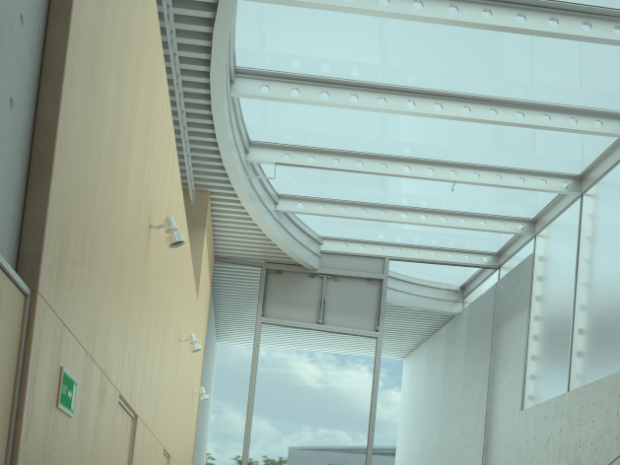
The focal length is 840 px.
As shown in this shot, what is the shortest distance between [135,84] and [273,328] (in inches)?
374

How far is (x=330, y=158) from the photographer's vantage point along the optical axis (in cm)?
1104

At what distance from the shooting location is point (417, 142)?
34.9 feet

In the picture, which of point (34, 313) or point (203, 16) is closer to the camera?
point (34, 313)

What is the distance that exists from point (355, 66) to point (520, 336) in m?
5.35

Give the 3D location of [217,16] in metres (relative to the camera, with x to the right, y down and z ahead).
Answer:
(-0.70, -1.60, 7.37)

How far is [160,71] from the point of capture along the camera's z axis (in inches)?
213

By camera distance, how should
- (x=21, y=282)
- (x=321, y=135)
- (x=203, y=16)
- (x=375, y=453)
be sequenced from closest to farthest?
(x=21, y=282) → (x=203, y=16) → (x=321, y=135) → (x=375, y=453)

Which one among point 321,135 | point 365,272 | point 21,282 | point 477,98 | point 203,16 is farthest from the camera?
point 365,272

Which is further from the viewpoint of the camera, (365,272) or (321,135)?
(365,272)

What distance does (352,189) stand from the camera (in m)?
12.2

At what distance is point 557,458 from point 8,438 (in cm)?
888

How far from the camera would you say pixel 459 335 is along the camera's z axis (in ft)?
46.0

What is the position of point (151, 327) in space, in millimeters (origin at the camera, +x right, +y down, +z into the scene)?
(-1084, 644, 5870)

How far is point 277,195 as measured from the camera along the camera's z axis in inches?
493

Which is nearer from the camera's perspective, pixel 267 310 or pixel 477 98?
pixel 477 98

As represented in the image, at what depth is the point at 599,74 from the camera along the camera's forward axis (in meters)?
8.92

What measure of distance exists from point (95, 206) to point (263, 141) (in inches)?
290

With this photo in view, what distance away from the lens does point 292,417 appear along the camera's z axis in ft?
43.6

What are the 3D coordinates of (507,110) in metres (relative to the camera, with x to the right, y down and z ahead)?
(2.12, -1.26, 9.55)

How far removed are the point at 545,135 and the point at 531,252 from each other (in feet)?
9.97

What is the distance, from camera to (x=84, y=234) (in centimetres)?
342

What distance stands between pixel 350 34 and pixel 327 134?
2.14 metres
